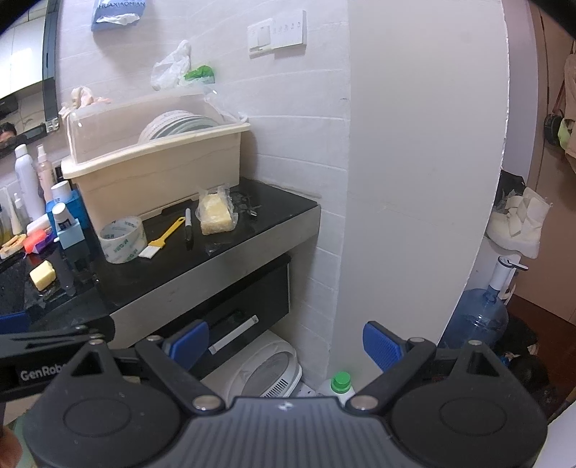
Operator: The bagged yellow sponge width?
(A) 31.0 cm
(B) 6.9 cm
(C) 3.2 cm
(D) 14.6 cm
Robot: (B)
Operator: Please compute the straight-line distance between the black drawer at (248, 306) and the bagged yellow sponge at (215, 212).
(A) 13.7 cm
(B) 7.2 cm
(C) 26.3 cm
Robot: (C)
Operator: closest to cam between the green-capped bottle and the yellow-handled brush?
(A) the green-capped bottle
(B) the yellow-handled brush
Robot: (B)
Operator: Which one is more distant from the lens: the silver bar handle or the black marker?
(A) the black marker
(B) the silver bar handle
Robot: (B)
